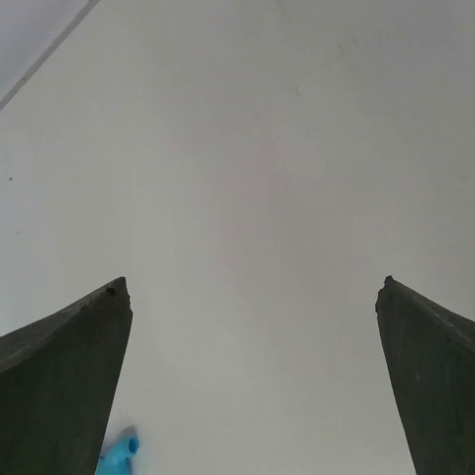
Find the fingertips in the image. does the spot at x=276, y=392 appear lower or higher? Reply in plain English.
The spot at x=276, y=392 is lower in the image.
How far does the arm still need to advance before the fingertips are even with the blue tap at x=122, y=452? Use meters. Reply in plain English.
Only counting the approach direction, the blue tap at x=122, y=452 is forward of the fingertip plane by 0.019 m.
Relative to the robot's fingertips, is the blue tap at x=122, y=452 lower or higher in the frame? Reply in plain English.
The blue tap at x=122, y=452 is lower in the frame.
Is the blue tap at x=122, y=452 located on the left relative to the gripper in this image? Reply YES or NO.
YES
